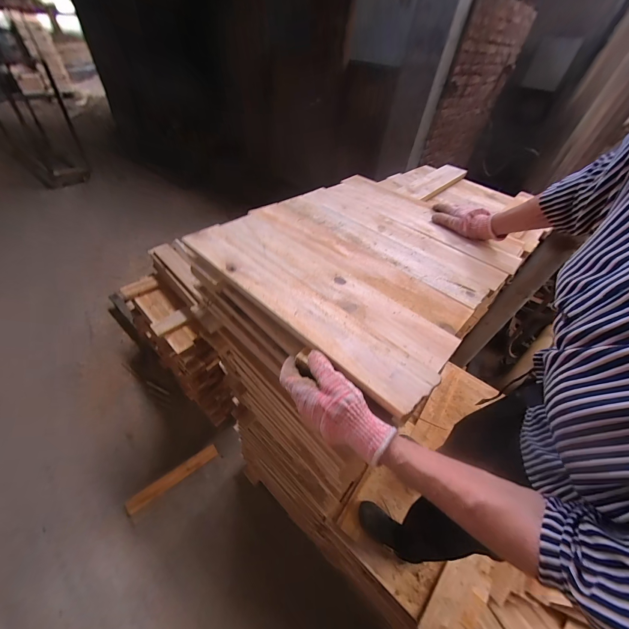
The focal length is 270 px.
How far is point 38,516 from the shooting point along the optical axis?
1.34 m

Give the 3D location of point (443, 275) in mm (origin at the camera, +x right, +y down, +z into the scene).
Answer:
(242, -73, 501)

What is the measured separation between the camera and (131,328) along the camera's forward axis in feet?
7.60

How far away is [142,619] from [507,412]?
1.75 metres

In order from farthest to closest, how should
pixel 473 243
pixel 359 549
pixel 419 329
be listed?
1. pixel 359 549
2. pixel 473 243
3. pixel 419 329

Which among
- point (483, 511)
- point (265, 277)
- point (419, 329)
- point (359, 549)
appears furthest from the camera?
point (359, 549)

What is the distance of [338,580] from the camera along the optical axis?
138.4 cm

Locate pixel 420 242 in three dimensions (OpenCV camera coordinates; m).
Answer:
(0.231, -0.157, 0.578)

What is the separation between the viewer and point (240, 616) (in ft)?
4.07

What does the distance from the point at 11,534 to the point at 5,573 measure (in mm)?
158

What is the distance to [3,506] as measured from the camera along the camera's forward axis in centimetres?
143.1

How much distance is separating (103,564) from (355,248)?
188.7 centimetres

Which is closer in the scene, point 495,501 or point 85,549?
point 495,501

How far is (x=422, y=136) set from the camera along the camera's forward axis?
79.03 inches

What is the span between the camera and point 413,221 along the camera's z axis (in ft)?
2.09

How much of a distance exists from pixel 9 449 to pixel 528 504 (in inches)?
101.43

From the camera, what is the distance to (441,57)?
1588 mm

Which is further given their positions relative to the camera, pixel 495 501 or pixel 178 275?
pixel 178 275

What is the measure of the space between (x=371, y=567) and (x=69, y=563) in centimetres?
146.8

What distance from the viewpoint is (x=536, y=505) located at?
0.804 feet

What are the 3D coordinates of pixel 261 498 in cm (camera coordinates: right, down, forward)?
(-30.2, 104.7, 151.3)

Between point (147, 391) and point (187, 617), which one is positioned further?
point (147, 391)

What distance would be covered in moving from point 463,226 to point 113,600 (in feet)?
6.75
